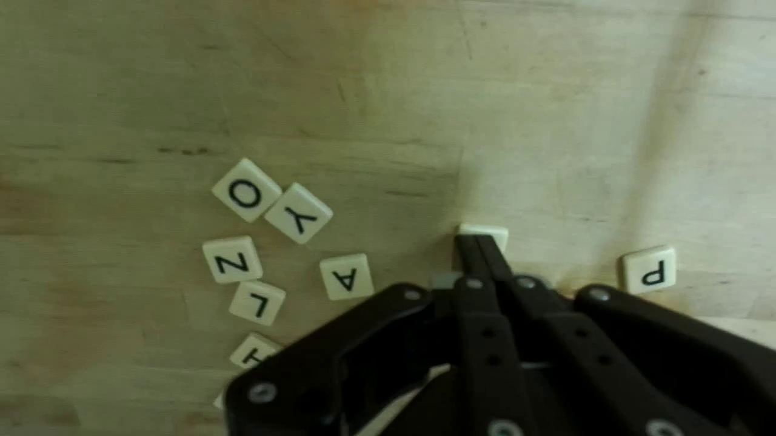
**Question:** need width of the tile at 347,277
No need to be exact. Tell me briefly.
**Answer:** The span of the tile at 347,277 from edge to edge is 2 centimeters.

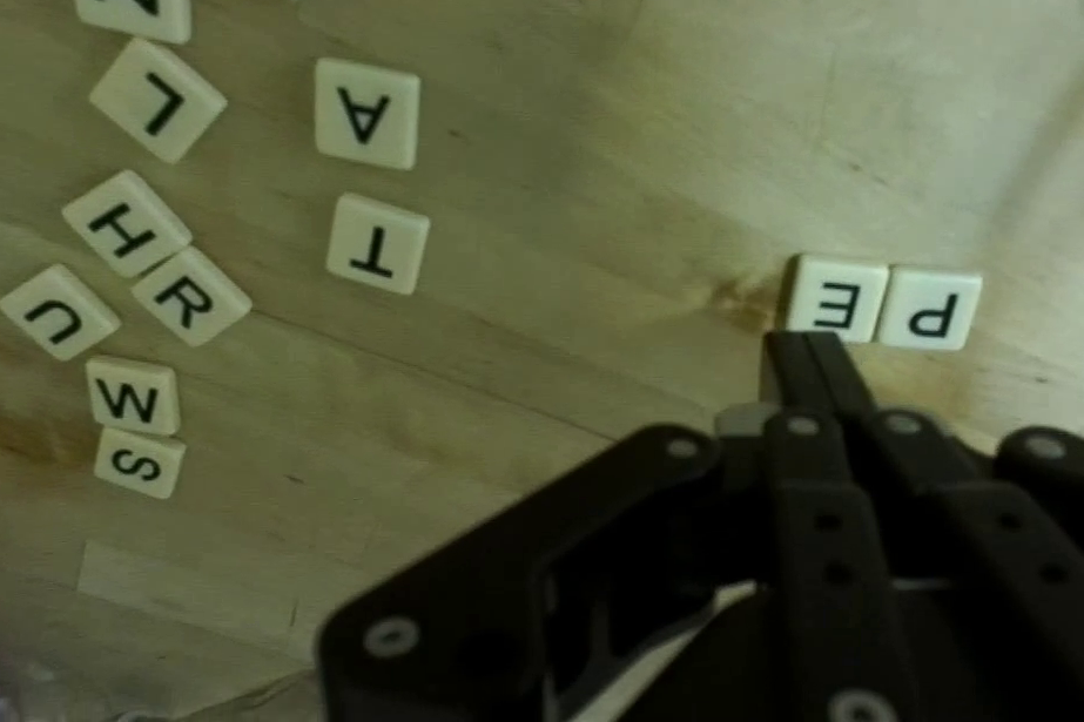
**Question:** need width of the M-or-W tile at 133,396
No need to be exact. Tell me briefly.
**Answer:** The span of the M-or-W tile at 133,396 from edge to edge is 2 centimeters.

